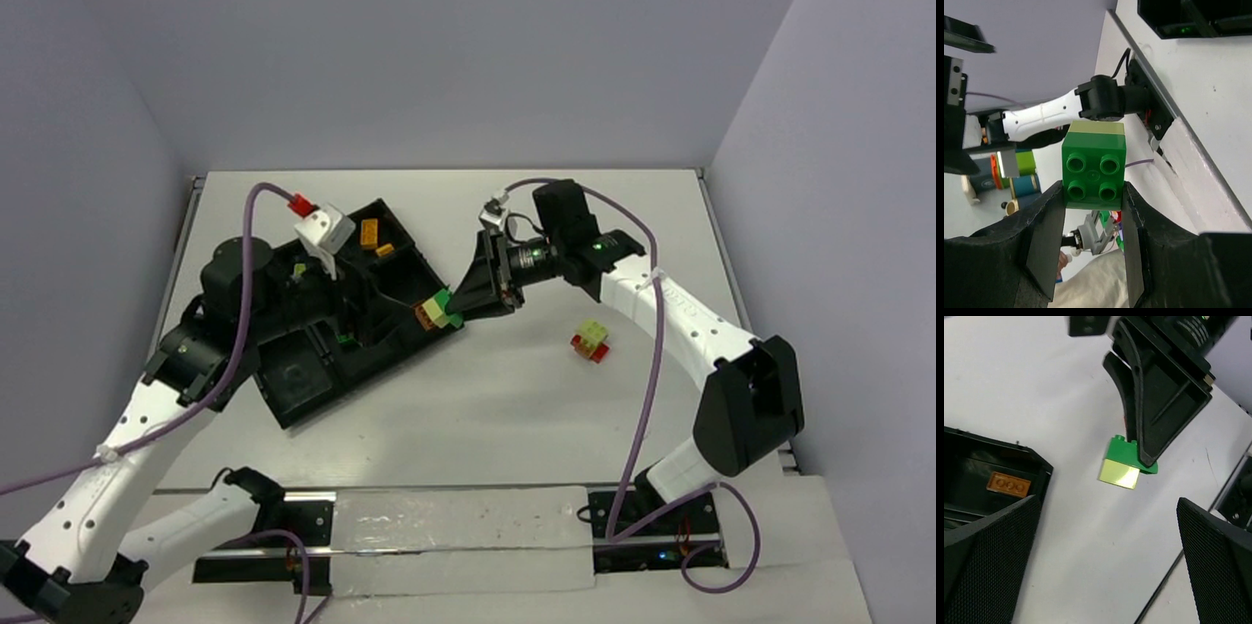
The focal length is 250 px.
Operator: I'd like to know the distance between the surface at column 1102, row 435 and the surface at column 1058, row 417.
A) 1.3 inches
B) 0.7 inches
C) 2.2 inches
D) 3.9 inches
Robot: D)
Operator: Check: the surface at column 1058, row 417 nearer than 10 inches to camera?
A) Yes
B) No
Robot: B)
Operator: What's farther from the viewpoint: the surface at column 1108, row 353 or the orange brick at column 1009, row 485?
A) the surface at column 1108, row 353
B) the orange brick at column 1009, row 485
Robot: B)
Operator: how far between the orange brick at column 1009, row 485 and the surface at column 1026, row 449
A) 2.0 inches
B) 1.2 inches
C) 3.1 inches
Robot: C)
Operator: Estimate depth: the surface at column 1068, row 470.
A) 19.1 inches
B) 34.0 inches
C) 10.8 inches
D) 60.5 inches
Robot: A)
